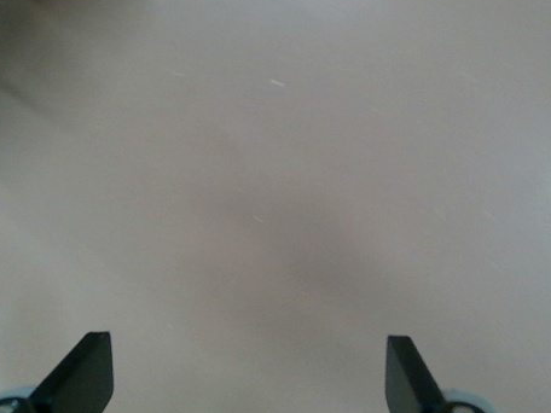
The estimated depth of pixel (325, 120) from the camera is 18.8 inches.
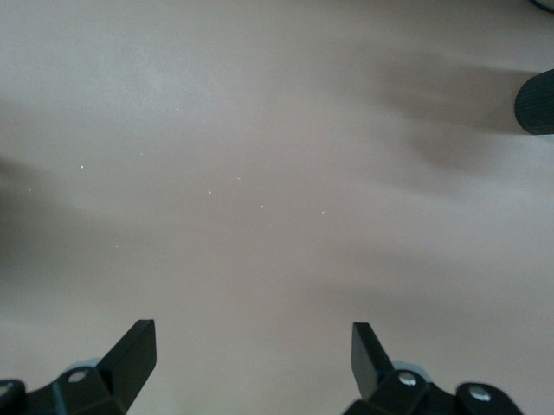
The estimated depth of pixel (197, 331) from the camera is 23.8 inches.
